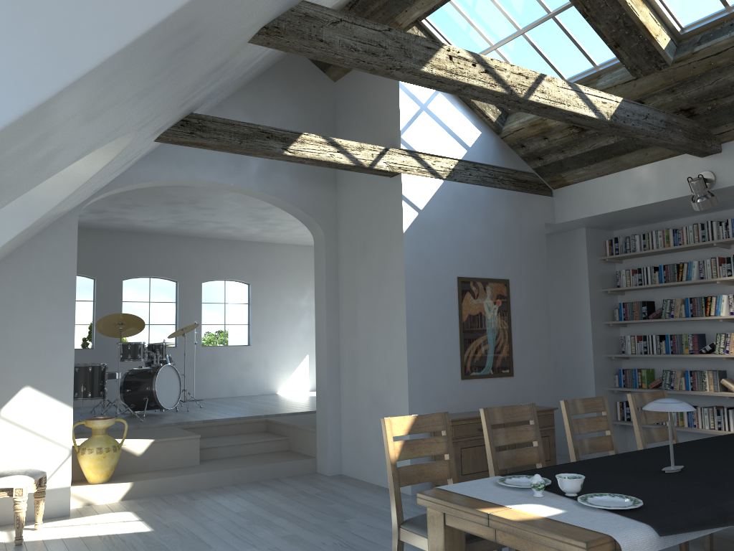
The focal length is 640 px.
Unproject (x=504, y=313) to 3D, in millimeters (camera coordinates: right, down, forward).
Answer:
(1487, 413, 6851)

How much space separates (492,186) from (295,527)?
4.05 metres

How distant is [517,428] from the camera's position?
4.10 metres

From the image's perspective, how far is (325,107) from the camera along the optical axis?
7385mm

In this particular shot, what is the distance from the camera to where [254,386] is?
12019mm

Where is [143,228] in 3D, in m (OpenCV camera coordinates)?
(-3.78, -0.79, 10.75)

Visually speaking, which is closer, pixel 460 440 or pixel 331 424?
pixel 460 440

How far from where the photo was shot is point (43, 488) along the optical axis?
16.7ft

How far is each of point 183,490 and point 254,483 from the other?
72 cm

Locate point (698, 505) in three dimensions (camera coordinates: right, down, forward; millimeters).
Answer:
(1329, 921, 2548)

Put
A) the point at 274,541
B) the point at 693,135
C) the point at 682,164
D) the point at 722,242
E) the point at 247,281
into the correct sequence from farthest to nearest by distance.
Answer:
1. the point at 247,281
2. the point at 722,242
3. the point at 682,164
4. the point at 693,135
5. the point at 274,541

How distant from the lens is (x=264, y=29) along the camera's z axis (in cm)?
340

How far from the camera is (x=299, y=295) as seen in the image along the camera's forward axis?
501 inches

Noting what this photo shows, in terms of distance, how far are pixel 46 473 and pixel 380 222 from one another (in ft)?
12.5

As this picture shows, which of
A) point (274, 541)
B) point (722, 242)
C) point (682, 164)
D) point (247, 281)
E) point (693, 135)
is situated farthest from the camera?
point (247, 281)

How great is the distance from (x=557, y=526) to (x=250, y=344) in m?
10.2

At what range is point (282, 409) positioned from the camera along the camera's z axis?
9197 mm

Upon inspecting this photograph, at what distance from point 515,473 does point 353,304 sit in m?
3.88

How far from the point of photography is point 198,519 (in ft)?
17.3

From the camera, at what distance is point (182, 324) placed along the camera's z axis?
449 inches

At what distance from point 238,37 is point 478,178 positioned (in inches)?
165

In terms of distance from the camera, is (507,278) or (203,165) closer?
(203,165)

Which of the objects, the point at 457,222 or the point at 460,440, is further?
the point at 457,222
